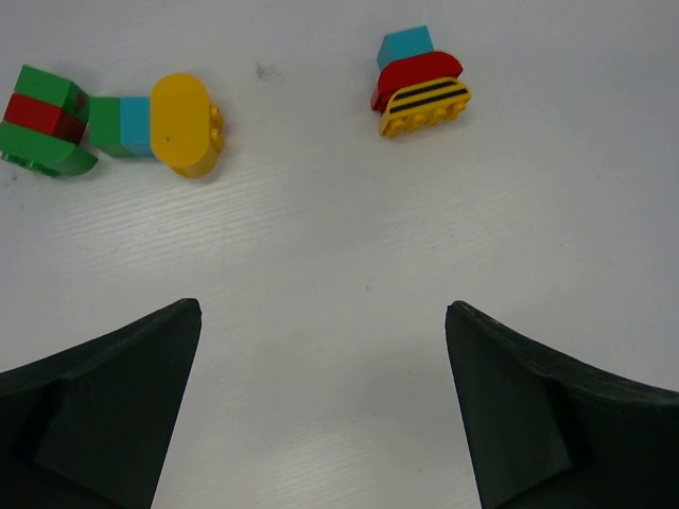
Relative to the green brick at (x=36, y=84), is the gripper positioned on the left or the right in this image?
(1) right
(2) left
1
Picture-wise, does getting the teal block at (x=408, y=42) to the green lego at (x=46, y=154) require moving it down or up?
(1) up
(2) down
2
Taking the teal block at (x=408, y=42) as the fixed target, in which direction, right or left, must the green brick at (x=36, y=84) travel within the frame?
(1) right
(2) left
1
